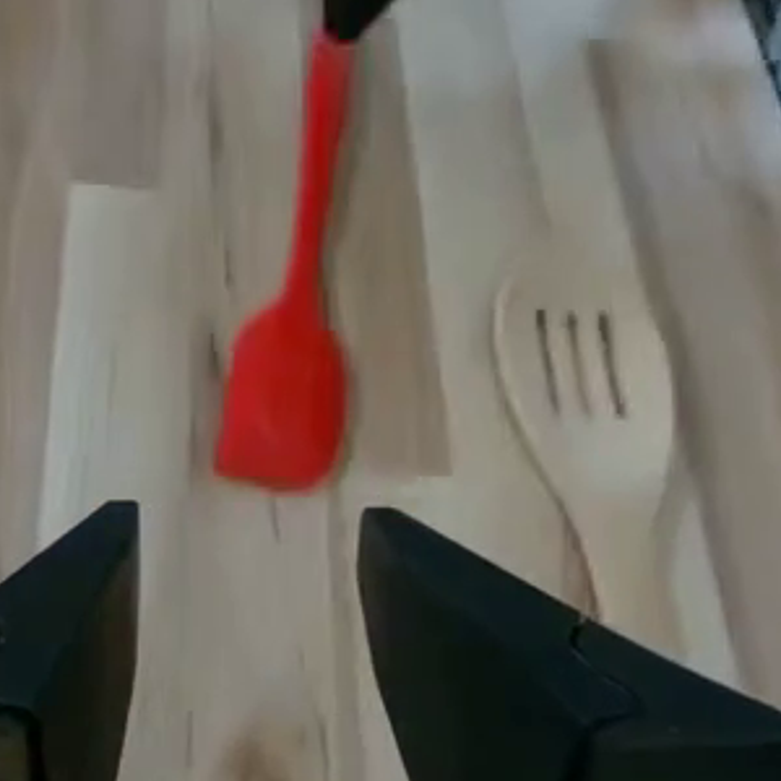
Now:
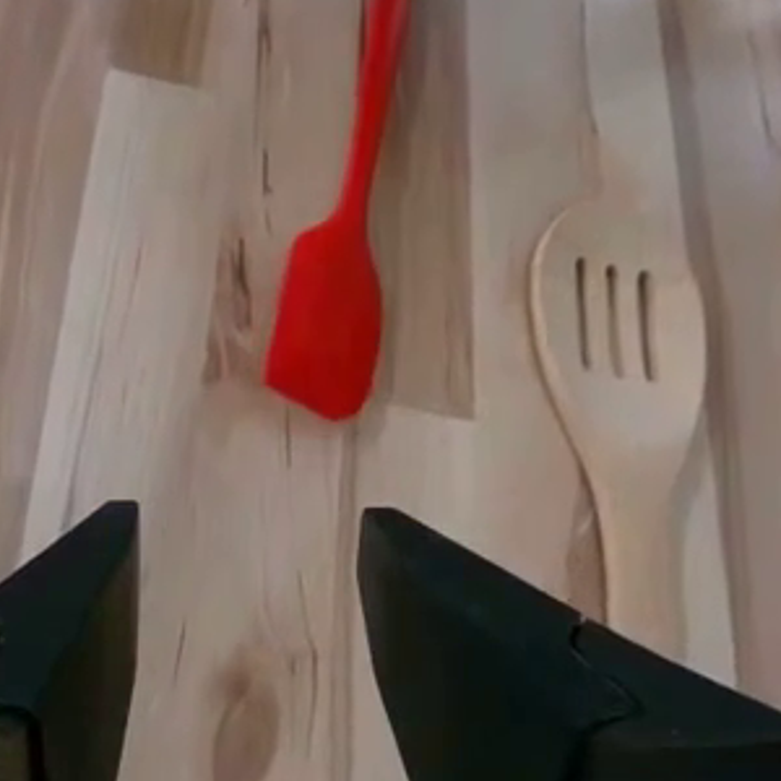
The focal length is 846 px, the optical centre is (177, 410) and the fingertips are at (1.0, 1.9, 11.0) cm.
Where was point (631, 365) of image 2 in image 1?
[600, 404]
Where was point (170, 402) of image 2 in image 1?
[158, 493]
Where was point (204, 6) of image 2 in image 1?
[156, 111]
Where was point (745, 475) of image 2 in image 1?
[727, 497]
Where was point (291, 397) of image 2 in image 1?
[256, 474]
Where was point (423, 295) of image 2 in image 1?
[385, 359]
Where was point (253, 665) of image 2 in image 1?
[263, 743]
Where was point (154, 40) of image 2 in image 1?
[112, 150]
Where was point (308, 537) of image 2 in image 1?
[304, 612]
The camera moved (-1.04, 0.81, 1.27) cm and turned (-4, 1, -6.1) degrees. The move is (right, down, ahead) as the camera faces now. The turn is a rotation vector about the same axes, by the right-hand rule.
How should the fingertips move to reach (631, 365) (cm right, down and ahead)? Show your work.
Same point in image 1: (600, 404)
Lens distortion: small
Corrected for the turn = (600, 404) rotated by (4, -1, 6.1) degrees = (584, 389)
Shift in x = 584 - 631 = -47 px
Pixels from centre = 584 - 177 = 407 px
Depth = (focal length × move right - pixels from centre × move ahead) / shift = (846 × (-1.04) - 407 × 1.27) / (-47) = (-879.84 - 516.89) / (-47) = -1396.73 / (-47) = 29.7 cm
Right of the camera = (x - centre x) × depth / focal length = (631 - 177) × 29.7 / 846 = 15.9 cm
Down from the camera = (y - centre y) × depth / focal length = (365 - 410) × 29.7 / 846 = -1.6 cm
From the fingertips = (right, down, depth) - fingertips = (15.9, -1.6, 29.7) - (1.0, 1.9, 11.0) = (14.9, -3.5, 18.7) cm
If I closed now, would that point be between the fingertips? no
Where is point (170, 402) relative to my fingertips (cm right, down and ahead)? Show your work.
Same point in image 1: (158, 493)
Lens distortion: small
Corrected for the turn = (158, 493) rotated by (4, -1, 6.1) degrees = (138, 431)
Shift in x = 138 - 170 = -32 px
Pixels from centre = 138 - 177 = -39 px
Depth = (focal length × move right - pixels from centre × move ahead) / shift = (846 × (-1.04) - (-39) × 1.27) / (-32) = (-879.84 - (-49.53)) / (-32) = -830.31 / (-32) = 25.9 cm
Right of the camera = (x - centre x) × depth / focal length = (170 - 177) × 25.9 / 846 = -0.2 cm
Down from the camera = (y - centre y) × depth / focal length = (402 - 410) × 25.9 / 846 = -0.2 cm
From the fingertips = (right, down, depth) - fingertips = (-0.2, -0.2, 25.9) - (1.0, 1.9, 11.0) = (-1.2, -2.1, 14.9) cm
If I closed now, would that point be between the fingertips? no
